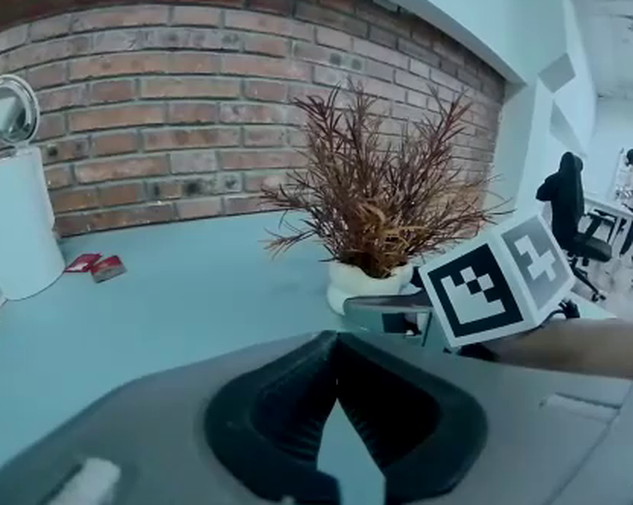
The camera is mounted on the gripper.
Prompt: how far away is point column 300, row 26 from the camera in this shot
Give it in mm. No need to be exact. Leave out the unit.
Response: 422

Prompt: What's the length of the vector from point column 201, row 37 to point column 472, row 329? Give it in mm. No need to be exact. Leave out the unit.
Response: 679

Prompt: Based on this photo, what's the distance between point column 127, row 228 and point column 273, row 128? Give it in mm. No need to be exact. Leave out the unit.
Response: 445

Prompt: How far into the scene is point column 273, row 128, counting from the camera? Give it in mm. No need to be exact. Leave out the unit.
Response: 532

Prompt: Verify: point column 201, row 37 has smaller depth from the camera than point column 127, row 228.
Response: yes

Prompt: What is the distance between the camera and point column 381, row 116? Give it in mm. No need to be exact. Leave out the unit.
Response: 643

